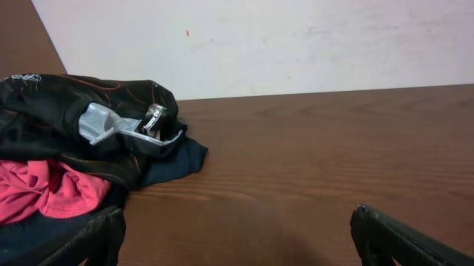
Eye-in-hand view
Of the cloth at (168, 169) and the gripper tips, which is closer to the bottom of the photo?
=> the gripper tips
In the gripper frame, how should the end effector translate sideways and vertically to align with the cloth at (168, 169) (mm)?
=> 108 millimetres left and 139 millimetres down
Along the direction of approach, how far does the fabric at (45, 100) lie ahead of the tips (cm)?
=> 20.1 centimetres
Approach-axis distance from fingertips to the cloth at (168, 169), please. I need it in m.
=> 0.234 metres
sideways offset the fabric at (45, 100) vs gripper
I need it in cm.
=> 23.0 centimetres left
